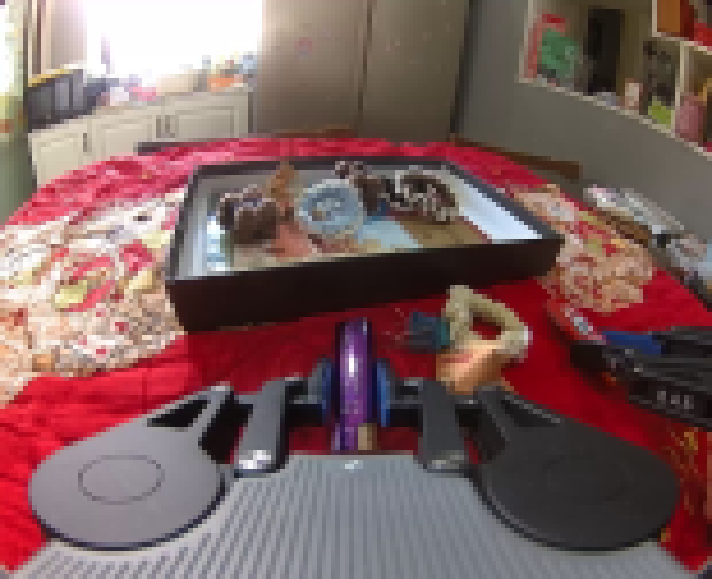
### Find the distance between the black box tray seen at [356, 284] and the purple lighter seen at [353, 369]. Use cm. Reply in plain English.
Around 9cm, point to point.

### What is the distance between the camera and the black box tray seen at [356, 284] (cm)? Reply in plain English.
It's roughly 21cm from the lens.

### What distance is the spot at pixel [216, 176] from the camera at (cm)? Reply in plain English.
It's about 33cm away.

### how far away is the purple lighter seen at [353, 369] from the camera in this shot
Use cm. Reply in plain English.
Roughly 13cm from the viewpoint.

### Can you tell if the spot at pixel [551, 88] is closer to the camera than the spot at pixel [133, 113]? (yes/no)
Yes.

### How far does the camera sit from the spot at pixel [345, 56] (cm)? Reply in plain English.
Close to 113cm.

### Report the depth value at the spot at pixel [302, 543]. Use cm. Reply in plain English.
Estimated at 4cm.

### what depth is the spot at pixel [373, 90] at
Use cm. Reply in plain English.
About 125cm from the camera.

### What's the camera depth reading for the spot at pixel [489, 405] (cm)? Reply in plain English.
Roughly 8cm from the viewpoint.

